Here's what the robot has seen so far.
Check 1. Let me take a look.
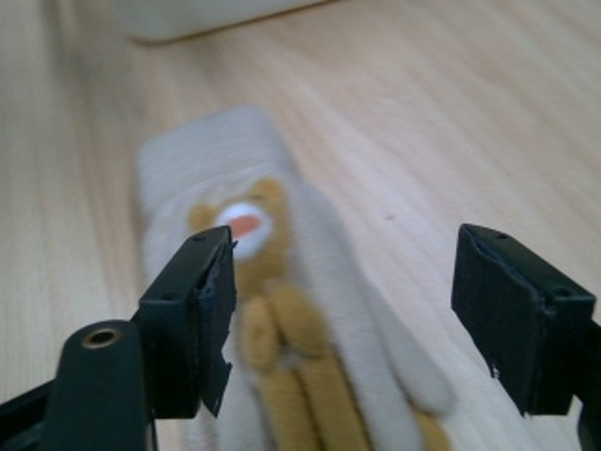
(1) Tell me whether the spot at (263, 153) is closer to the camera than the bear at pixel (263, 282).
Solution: no
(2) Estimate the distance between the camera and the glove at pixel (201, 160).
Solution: The depth at the glove at pixel (201, 160) is 19.9 cm.
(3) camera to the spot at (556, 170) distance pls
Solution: The spot at (556, 170) is at a depth of 24.0 cm.
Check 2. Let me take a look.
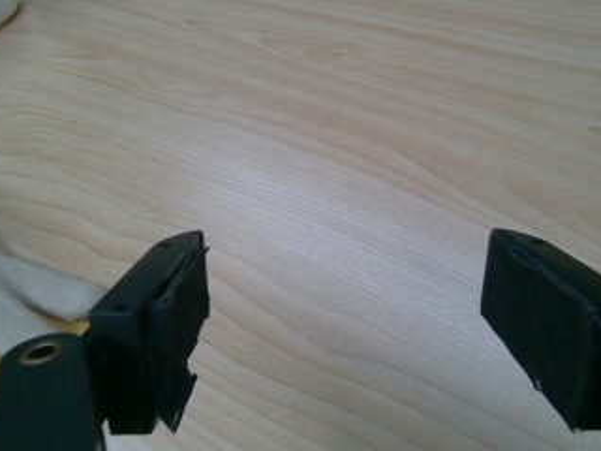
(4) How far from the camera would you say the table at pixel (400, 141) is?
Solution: The distance from the camera to the table at pixel (400, 141) is 23.2 cm.
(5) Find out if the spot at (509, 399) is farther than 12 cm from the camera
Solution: yes
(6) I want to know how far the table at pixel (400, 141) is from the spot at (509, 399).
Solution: The estimated distance from the spot at (509, 399) to the table at pixel (400, 141) is 14.0 cm.
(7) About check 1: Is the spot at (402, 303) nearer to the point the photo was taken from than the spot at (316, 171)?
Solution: yes
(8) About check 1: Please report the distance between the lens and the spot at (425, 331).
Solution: Along the camera's viewing axis, the spot at (425, 331) is 19.3 cm out.
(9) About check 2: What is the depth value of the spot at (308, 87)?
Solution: The spot at (308, 87) lies at roughly 26.6 cm from the camera.
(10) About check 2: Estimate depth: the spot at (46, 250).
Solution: The spot at (46, 250) lies at roughly 22.8 cm from the camera.
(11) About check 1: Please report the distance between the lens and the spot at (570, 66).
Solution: Measured from the camera, the spot at (570, 66) is 28.7 cm away.
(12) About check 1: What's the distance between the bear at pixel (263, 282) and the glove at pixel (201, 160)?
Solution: The distance of the bear at pixel (263, 282) from the glove at pixel (201, 160) is about 7.5 cm.
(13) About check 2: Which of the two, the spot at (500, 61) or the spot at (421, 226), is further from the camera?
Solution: When the spot at (500, 61) and the spot at (421, 226) are compared by camera distance, the farther is the spot at (500, 61).
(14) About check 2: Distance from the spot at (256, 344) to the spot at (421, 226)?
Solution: The actual distance between the spot at (421, 226) and the spot at (256, 344) is close to 9.8 cm.
